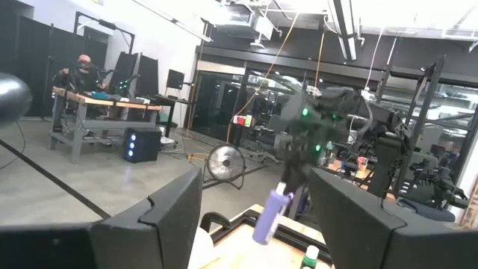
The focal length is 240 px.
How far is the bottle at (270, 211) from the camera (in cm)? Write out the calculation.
Physical size ≈ 4.2 cm
Endpoints: (263, 209), (280, 216)
Size in the image = sqrt((280 - 263)^2 + (216 - 209)^2) = 18 px
Distance from the camera = focal length * physical size / size in the image = 240 * 4.2 / 18 = 56.0 cm
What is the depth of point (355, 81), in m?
4.58
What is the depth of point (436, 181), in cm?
178.3
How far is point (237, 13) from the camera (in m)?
4.64
